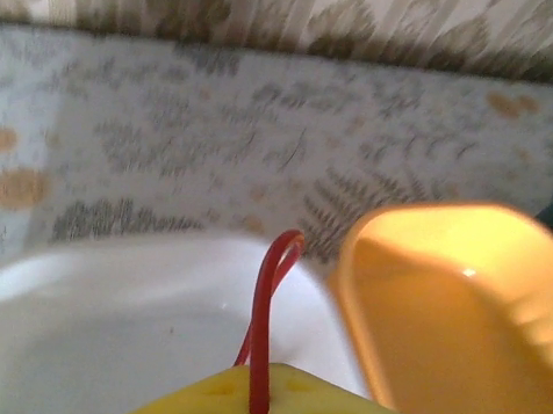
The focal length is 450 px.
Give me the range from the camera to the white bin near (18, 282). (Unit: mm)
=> 175
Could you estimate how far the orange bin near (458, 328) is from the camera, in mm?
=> 302
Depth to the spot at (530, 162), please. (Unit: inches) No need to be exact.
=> 17
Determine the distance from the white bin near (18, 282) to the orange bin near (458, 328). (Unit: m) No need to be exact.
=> 0.26
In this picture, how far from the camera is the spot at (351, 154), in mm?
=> 366
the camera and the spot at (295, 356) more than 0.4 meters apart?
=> No
